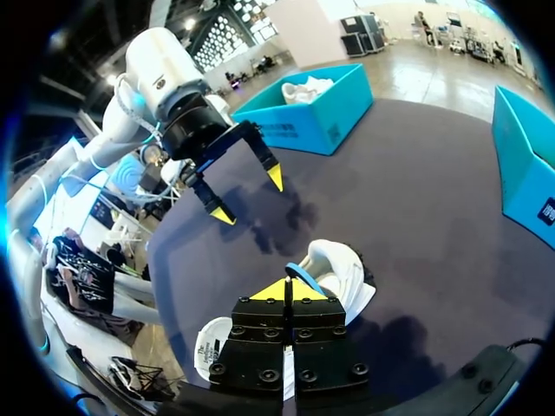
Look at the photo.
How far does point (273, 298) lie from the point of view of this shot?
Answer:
91 millimetres
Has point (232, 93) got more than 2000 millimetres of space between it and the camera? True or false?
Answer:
true
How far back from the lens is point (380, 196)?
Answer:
298 millimetres
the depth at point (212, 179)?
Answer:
641 millimetres
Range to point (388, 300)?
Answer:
205 millimetres
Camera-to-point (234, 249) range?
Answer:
387 millimetres
